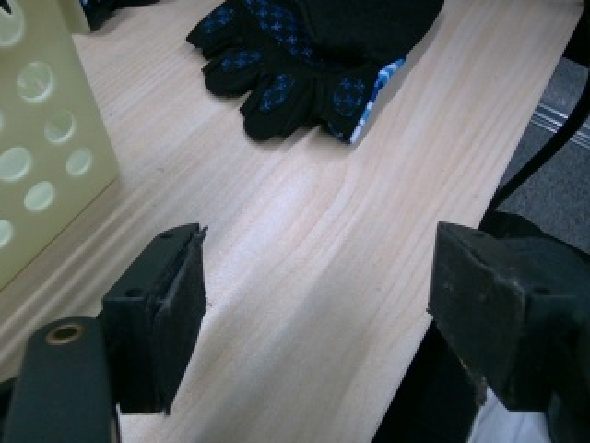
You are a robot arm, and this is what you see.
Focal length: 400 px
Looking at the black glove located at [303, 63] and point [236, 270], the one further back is the black glove located at [303, 63].
